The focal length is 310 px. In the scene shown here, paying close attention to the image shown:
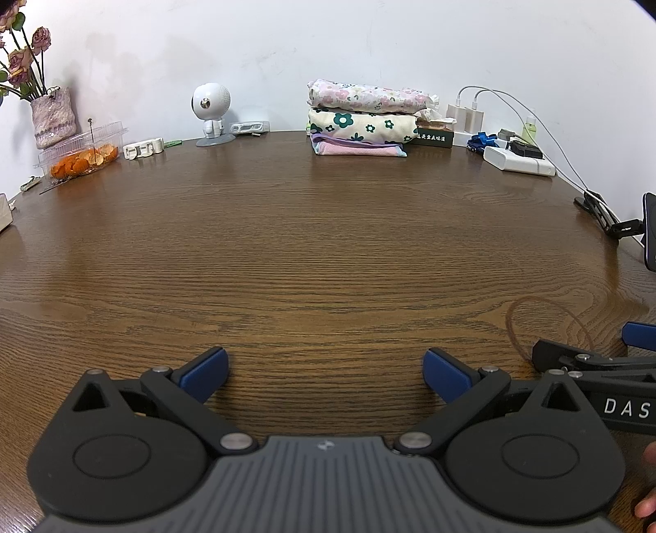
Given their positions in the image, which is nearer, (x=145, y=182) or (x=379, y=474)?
(x=379, y=474)

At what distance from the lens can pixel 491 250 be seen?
0.794 feet

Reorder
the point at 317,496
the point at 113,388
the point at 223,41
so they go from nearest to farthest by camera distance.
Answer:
the point at 317,496 → the point at 113,388 → the point at 223,41

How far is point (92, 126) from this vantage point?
0.572m

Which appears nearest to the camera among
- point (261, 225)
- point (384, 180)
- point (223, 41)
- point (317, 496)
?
point (317, 496)

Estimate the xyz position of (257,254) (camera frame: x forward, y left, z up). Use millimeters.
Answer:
(232, 55, 18)

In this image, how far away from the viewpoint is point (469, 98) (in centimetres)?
55.2

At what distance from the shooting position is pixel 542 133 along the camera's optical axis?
57.2cm

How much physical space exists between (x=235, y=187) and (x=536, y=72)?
74.2 centimetres

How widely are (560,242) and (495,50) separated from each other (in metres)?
0.538

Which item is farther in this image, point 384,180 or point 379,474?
point 384,180

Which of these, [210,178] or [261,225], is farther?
[210,178]

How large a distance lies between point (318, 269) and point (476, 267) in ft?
0.407

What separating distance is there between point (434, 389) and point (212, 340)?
0.123 metres

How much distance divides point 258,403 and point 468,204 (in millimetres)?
303

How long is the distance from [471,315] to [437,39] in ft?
2.074

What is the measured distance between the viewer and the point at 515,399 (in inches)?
2.96

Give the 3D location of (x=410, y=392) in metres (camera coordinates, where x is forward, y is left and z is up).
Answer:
(0.140, -0.041, -0.058)

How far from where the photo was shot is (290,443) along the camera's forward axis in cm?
5.5

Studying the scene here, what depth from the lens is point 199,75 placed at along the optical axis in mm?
537

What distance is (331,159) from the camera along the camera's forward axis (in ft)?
1.416

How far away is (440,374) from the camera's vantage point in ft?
0.405

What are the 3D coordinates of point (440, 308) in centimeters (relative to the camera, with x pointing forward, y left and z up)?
(18.7, -7.3, -2.0)
